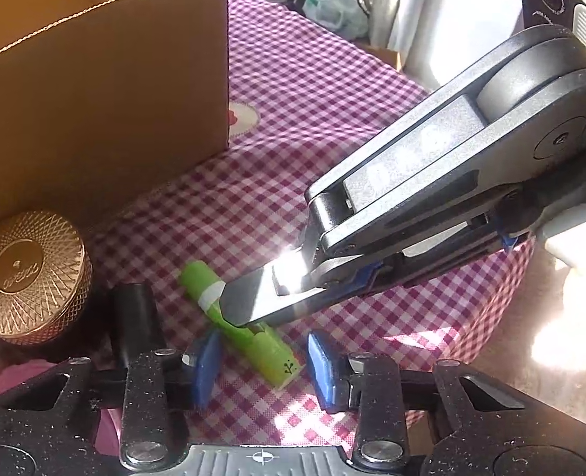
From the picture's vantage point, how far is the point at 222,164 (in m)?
0.211

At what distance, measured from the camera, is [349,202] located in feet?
0.345

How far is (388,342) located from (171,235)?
112 mm

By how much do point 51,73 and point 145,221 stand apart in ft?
0.300

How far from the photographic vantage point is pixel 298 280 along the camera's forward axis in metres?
0.127

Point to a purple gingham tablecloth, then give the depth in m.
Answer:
(316, 117), 0.247 m

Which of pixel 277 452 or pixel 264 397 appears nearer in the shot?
pixel 277 452

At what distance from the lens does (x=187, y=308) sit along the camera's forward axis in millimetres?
168

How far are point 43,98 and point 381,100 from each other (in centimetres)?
21.7

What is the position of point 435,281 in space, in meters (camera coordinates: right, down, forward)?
(0.070, 0.021, 0.188)

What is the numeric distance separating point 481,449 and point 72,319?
13.5 cm

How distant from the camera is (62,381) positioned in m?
0.080

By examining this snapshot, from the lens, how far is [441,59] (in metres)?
1.013

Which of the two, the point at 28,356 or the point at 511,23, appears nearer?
the point at 28,356

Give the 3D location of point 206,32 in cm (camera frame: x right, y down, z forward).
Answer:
(-3.5, -8.6, 14.9)

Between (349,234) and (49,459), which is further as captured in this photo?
(349,234)

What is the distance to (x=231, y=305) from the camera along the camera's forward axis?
14.8cm

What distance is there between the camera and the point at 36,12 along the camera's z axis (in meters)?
0.232
